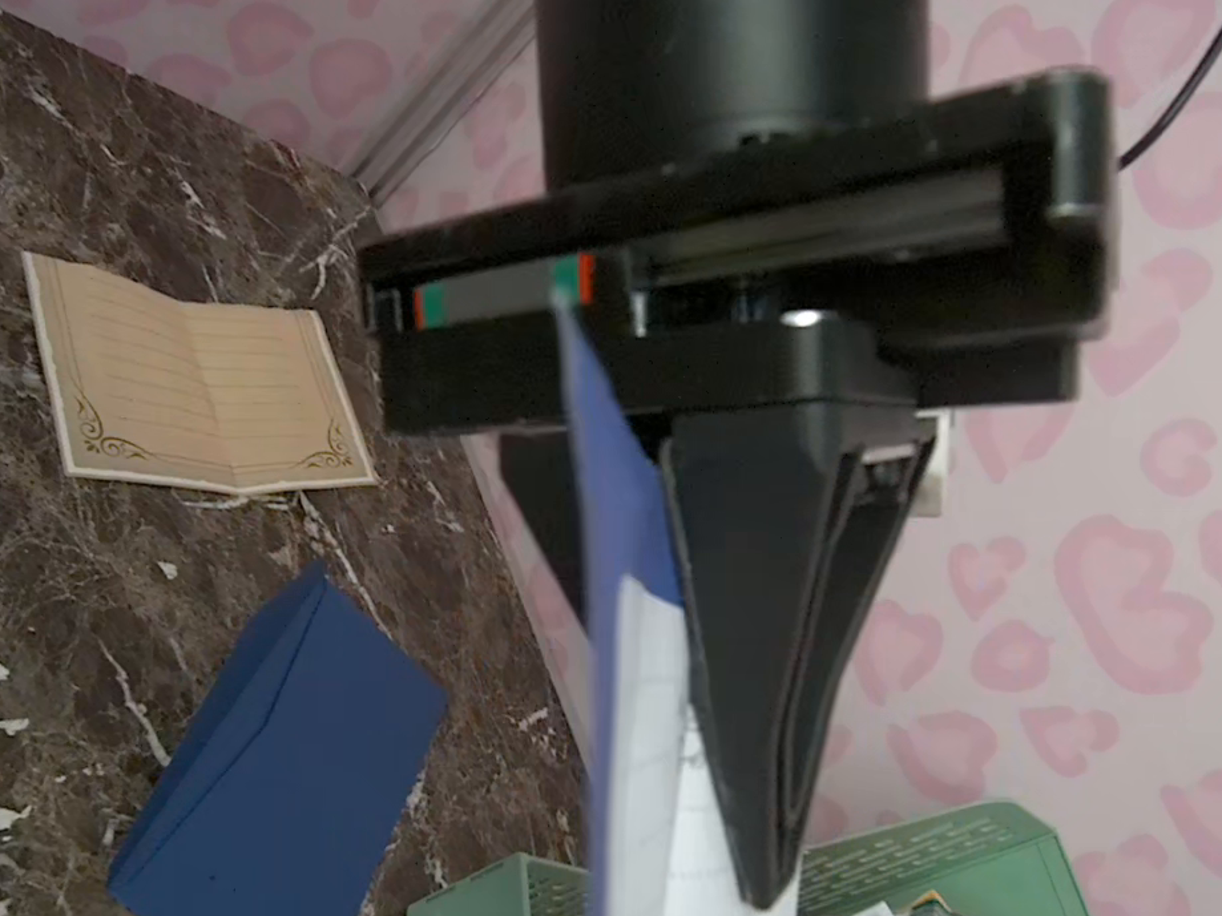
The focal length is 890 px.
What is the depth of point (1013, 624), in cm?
55.5
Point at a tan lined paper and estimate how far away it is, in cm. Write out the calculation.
Location: (192, 395)
Edge pixels: (42, 364), (351, 404)
Span in the image = sqrt((351 - 42)^2 + (404 - 364)^2) = 312 px
Real span: about 18.1 cm
Depth = focal length * real span / span in the image = 890 * 18.1 / 312 = 51.6 cm
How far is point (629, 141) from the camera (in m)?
0.13
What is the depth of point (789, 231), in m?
0.11
